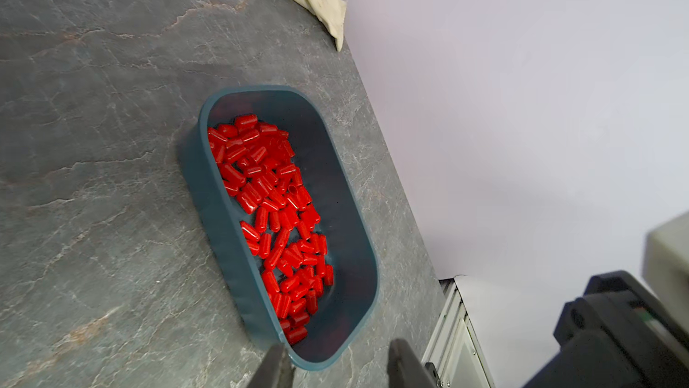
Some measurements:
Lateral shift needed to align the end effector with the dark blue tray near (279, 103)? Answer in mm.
Left: 60 mm.
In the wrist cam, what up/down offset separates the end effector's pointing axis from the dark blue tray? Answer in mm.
Up: 6 mm.
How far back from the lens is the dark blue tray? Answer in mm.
343 mm.
